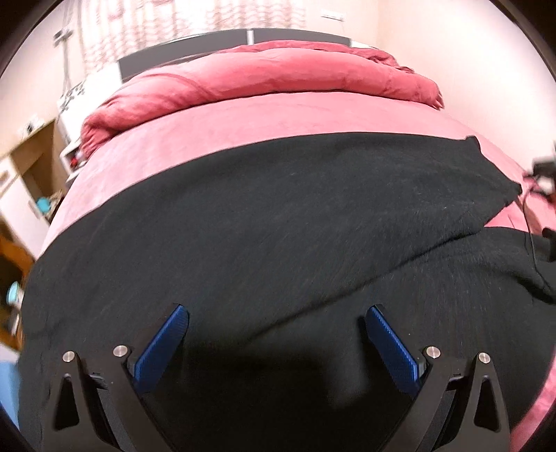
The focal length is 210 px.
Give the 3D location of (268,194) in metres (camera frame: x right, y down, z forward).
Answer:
(-0.006, -0.042, 0.185)

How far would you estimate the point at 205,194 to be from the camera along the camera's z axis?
18.5cm

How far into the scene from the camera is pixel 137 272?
0.443 feet

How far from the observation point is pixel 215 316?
0.110 metres

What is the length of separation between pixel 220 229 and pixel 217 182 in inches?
2.54

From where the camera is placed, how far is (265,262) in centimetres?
13.0

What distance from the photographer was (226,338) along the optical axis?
103mm

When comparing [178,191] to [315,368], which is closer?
[315,368]

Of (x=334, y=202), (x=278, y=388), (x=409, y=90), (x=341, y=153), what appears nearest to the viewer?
(x=278, y=388)

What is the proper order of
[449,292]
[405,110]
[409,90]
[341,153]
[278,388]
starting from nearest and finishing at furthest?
[278,388] → [449,292] → [341,153] → [405,110] → [409,90]

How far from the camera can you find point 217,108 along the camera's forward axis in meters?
0.460

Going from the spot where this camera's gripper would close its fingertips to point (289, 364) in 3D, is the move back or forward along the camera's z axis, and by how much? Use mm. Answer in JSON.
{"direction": "back", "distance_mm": 32}

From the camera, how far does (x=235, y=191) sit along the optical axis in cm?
18.8

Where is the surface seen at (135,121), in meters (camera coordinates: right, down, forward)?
(-0.428, -0.365, 0.470)

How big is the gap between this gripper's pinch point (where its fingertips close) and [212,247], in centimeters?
5.5

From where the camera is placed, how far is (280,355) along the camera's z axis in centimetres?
10.1

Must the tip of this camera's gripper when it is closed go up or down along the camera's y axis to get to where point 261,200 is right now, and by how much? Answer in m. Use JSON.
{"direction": "up", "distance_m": 0.070}

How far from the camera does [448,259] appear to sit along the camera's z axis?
0.135 m

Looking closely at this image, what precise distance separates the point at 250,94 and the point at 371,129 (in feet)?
1.298

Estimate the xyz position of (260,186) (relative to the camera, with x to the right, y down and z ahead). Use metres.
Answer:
(-0.014, -0.050, 0.192)

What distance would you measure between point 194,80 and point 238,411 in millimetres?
696

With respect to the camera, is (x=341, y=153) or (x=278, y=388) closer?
(x=278, y=388)

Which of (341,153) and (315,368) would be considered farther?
(341,153)

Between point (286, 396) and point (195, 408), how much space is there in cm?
4.8

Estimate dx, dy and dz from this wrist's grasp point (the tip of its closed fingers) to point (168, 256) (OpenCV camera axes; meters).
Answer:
(-0.078, -0.024, 0.012)

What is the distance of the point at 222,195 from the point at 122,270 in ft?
0.356

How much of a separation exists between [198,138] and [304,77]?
0.469 m
